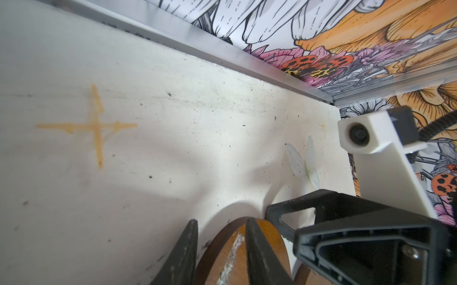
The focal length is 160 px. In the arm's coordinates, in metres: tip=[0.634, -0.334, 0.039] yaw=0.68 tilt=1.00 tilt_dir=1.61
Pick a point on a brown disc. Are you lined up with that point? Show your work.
Brown disc: pixel (220, 252)
Spot straight below the gripper: (204, 225)
Offset right in the picture ≈ 0.006 m
Offset up in the picture ≈ -0.014 m
Picture right, in the arm's axes = (cos(yaw), sin(yaw)) = (cos(0.68), sin(0.68)) = (0.778, 0.629)
Picture up, in the arm's axes = (-sin(yaw), cos(yaw)) = (-0.629, 0.778)
Move = offset right · picture right + offset up · picture up = 0.006 · (0.778, 0.629) + (-0.014) · (-0.629, 0.778) = (0.013, -0.007) m
Target = tip + move = (0.634, -0.334) + (0.013, -0.007) = (0.647, -0.341) m
Distance to move = √(0.013² + (-0.007)²) = 0.015 m
Lined up (within 0.02 m)? 0.015 < 0.02, so yes
